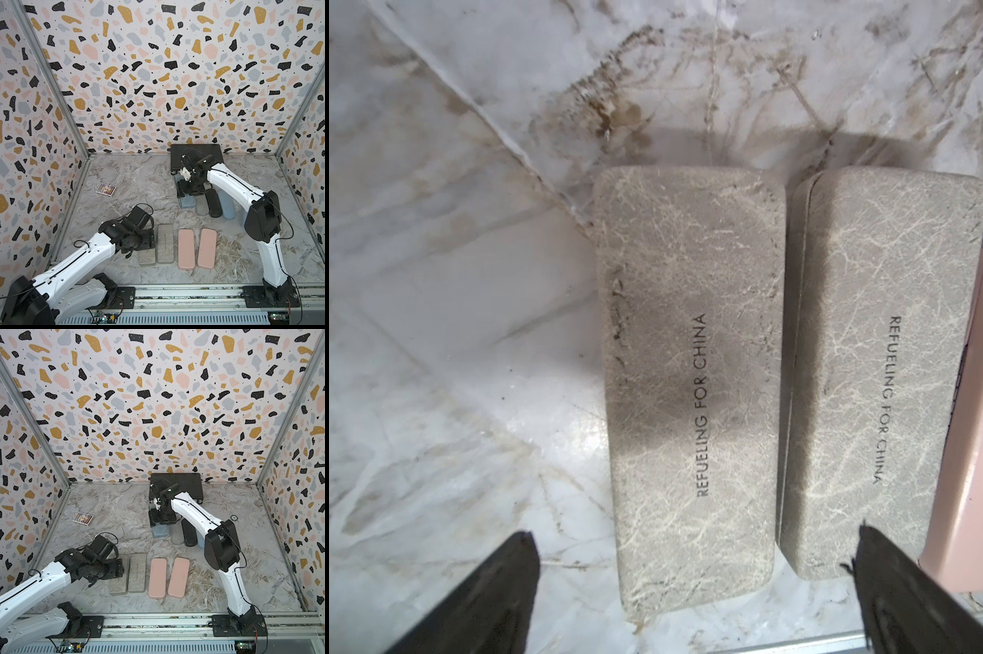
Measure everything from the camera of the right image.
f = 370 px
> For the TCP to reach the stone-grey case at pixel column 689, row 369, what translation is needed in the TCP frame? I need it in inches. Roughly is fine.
The fingertips need to go 0 inches left, 1 inch up and 2 inches forward.
